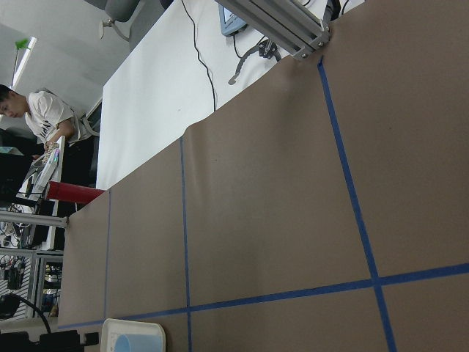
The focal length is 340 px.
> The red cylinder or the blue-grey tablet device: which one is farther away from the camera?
Seen from the camera, of the red cylinder and the blue-grey tablet device the further one is the red cylinder.
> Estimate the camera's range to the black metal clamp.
In this image, the depth of the black metal clamp is roughly 0.775 metres.
